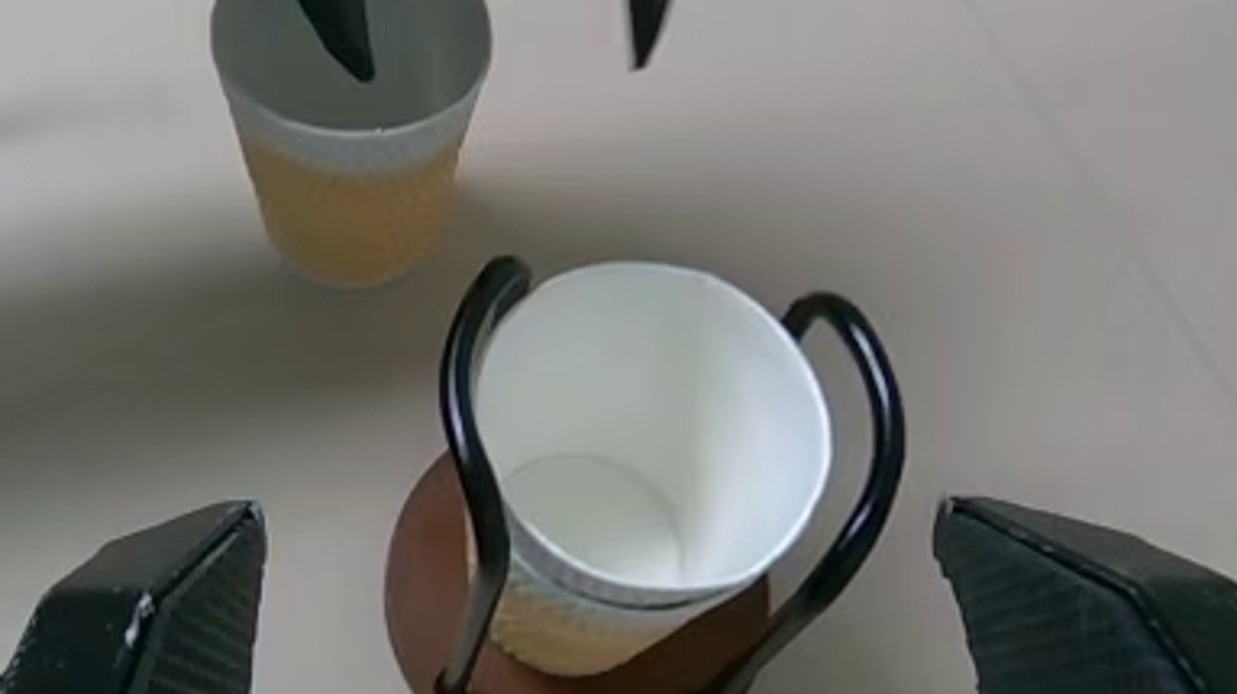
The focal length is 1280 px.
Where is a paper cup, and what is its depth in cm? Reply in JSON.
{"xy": [654, 418], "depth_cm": 31.2}
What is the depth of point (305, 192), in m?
0.335
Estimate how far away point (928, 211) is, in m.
0.410
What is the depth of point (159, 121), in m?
0.405
